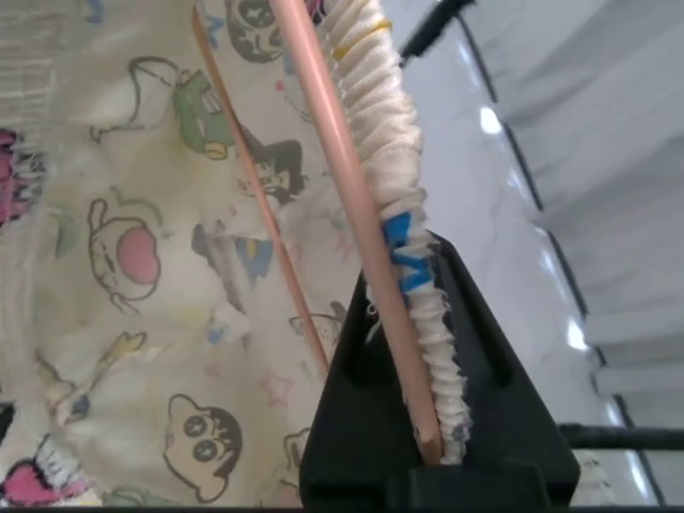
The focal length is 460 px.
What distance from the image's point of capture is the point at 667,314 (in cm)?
124.3

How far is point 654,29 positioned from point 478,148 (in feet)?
1.852

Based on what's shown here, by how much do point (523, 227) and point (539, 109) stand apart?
15.27 inches

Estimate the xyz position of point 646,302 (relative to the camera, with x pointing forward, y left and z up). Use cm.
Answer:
(130.6, -90.3, -13.8)

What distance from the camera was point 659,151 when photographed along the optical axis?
1172 mm

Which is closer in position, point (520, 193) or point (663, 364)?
point (663, 364)

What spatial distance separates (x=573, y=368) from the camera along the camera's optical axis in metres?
1.407

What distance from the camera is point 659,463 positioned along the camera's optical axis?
135.9cm

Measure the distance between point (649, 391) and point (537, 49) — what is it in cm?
109.0

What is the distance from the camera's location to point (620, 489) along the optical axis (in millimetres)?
1353

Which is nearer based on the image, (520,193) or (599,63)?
(599,63)

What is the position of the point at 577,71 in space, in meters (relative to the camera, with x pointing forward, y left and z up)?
(1.321, -0.702, 0.550)

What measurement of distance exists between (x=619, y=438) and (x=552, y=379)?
825 millimetres

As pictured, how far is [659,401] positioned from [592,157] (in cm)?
75.8

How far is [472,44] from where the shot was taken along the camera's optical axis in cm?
161.0

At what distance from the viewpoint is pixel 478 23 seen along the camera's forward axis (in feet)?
5.203

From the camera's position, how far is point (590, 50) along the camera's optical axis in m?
1.269

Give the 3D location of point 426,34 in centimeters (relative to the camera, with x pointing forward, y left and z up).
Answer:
(77.5, -14.5, 37.9)

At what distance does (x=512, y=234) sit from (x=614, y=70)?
1.790 ft

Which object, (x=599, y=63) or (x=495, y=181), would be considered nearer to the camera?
(x=599, y=63)

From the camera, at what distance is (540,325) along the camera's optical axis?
4.593 feet
